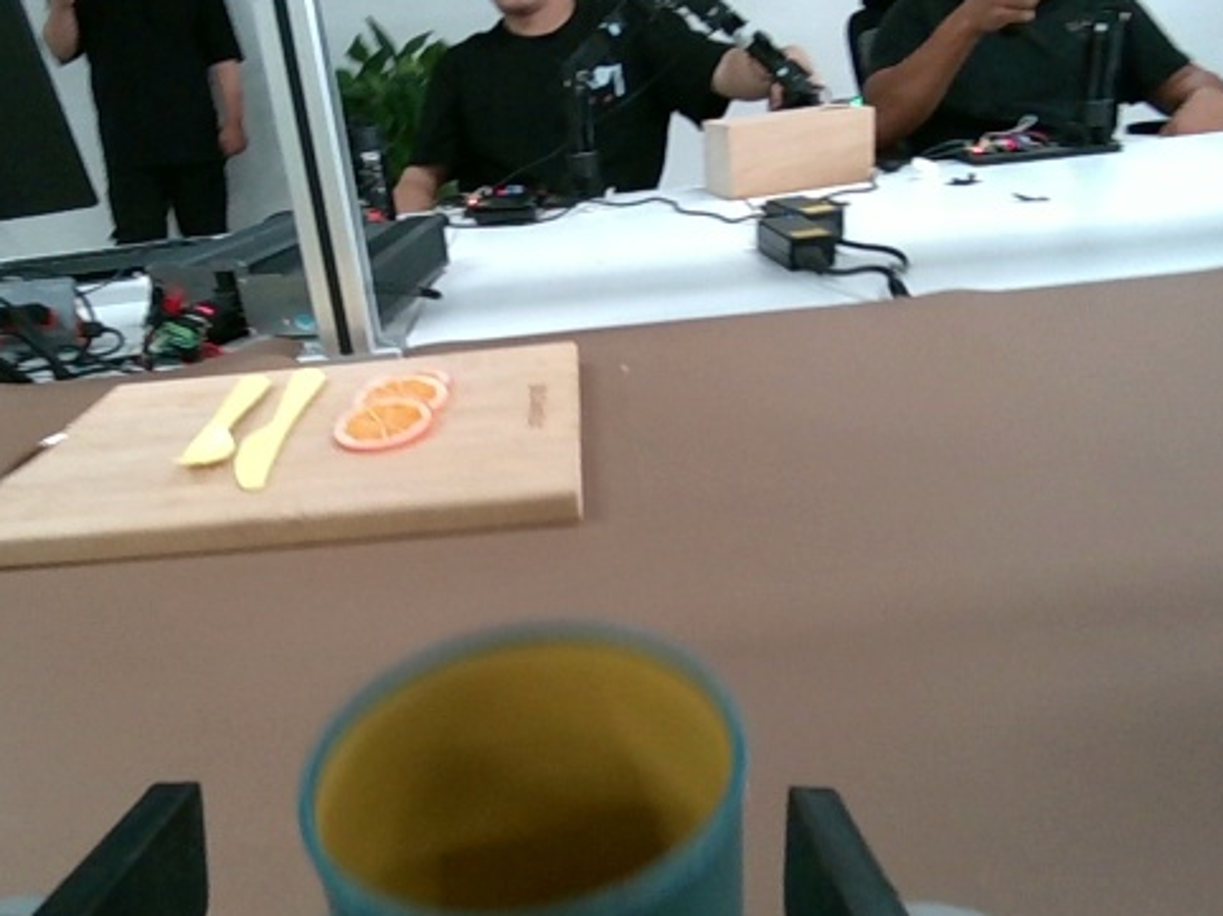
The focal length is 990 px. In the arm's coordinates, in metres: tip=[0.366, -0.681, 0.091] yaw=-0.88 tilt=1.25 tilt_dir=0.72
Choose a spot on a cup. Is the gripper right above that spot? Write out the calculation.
Cup: at (523, 866)
Spot straight below the gripper: below the picture
Gap right in the picture: about -0.001 m
Gap up in the picture: about 0.029 m
Picture right, in the arm's axes = (cos(yaw), sin(yaw)) = (cos(-0.88), sin(-0.88)) = (0.637, -0.771)
Picture up, in the arm's axes = (-sin(yaw), cos(yaw)) = (0.771, 0.637)
Move = gap right * picture right + gap up * picture up = -0.001 * (0.637, -0.771) + 0.029 * (0.771, 0.637) = (0.022, 0.019) m
Target = tip + move = (0.366, -0.681) + (0.022, 0.019) = (0.388, -0.662) m
Distance to move = sqrt(0.022^2 + 0.019^2) = 0.029 m
Lined up (within 0.02 m)? 0.029 >= 0.02, so no
